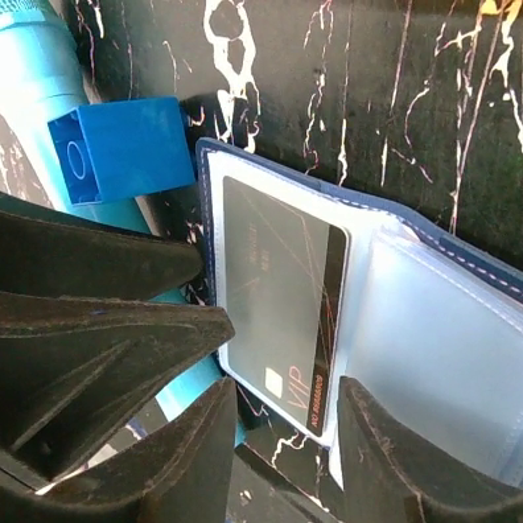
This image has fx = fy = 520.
Question: In image coordinates, must the blue toy brick seen at (122, 151) move up or down to reach the cyan toy microphone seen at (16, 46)?
(1) up (2) down
Answer: 1

Question: Horizontal direction for moving the blue toy brick seen at (122, 151) to the cyan toy microphone? (left/right)
(1) left (2) right
Answer: 1

